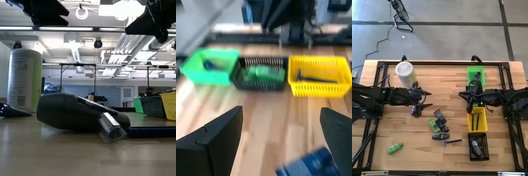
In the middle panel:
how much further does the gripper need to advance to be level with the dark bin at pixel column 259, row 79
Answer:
327 mm
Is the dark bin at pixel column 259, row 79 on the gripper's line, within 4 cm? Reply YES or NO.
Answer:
NO
